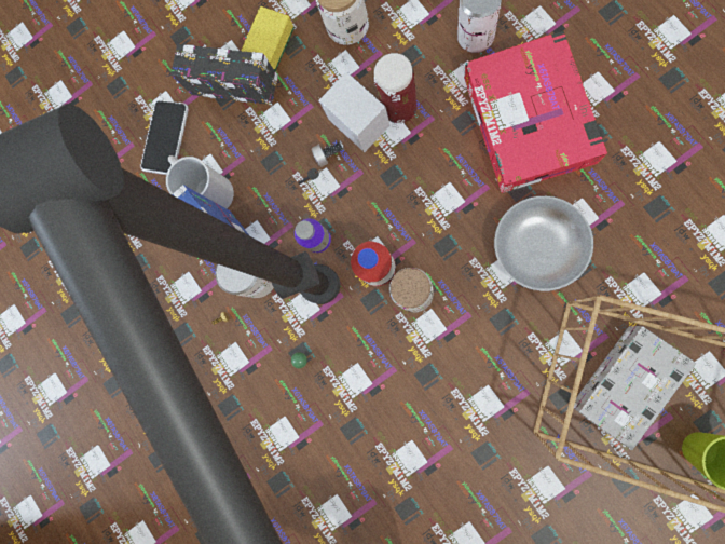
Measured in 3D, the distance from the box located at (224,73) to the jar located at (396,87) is 32.0 cm.
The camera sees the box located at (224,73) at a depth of 97.0 cm.
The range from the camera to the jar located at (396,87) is 86.2 cm.
